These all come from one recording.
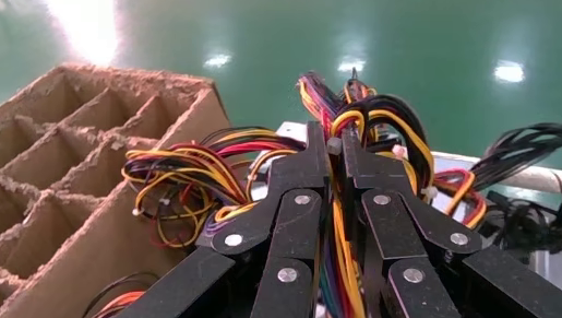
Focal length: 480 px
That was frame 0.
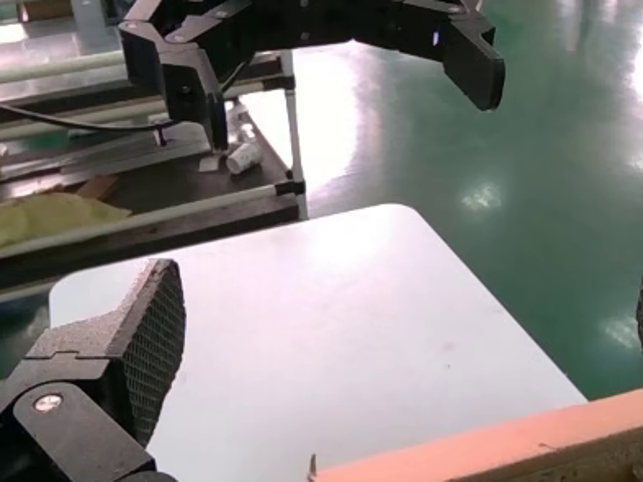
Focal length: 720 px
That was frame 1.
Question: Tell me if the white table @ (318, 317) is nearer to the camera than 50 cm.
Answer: No

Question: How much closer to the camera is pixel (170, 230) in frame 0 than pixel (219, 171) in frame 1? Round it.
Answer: 148 cm

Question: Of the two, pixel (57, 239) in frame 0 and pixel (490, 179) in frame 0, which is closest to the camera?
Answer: Pixel (490, 179) in frame 0

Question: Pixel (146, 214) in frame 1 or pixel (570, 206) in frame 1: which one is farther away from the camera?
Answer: Pixel (570, 206) in frame 1

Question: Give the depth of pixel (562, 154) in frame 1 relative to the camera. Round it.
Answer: ~312 cm

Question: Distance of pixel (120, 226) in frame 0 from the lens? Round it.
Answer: ~47 cm

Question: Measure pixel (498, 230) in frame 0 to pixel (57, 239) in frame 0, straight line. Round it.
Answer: ~48 cm

